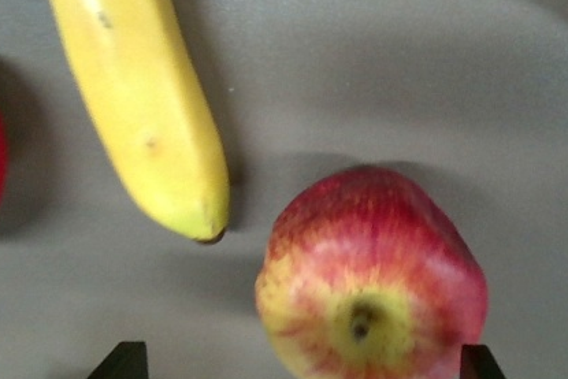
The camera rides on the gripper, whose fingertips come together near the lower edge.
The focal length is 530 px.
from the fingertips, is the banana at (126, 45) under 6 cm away no
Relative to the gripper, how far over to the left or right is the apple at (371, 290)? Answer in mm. 20 to the right
